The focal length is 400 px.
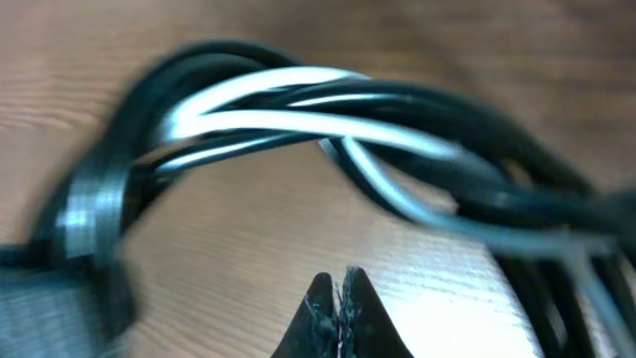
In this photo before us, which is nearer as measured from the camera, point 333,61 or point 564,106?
point 564,106

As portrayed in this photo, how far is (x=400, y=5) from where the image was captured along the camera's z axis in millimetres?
230

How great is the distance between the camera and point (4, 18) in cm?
50.4

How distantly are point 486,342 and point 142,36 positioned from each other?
1.161 feet

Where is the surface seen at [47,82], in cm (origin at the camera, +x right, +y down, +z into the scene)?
(-29.4, -10.5, 44.1)

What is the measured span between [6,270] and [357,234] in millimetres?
188

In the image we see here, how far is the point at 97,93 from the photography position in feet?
1.282

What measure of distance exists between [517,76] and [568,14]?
0.035 meters

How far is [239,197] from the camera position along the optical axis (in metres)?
0.292

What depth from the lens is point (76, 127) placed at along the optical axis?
40.8 cm

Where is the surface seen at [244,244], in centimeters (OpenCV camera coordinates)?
(-5.2, 4.6, 28.9)

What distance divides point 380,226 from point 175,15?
246 mm

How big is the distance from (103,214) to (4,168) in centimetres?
53.4

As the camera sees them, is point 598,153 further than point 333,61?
No

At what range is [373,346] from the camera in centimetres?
6.2

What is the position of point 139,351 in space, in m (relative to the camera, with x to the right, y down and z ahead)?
(-0.150, 0.145, 0.347)

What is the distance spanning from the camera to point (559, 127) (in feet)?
0.612

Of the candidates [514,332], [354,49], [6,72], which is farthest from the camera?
[6,72]

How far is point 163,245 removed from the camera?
0.334 m

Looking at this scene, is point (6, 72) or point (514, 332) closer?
point (514, 332)

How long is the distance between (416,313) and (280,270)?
95 mm

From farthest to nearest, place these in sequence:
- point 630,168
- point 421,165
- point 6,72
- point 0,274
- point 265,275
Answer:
point 6,72, point 265,275, point 630,168, point 421,165, point 0,274

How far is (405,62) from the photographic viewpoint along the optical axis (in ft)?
0.747
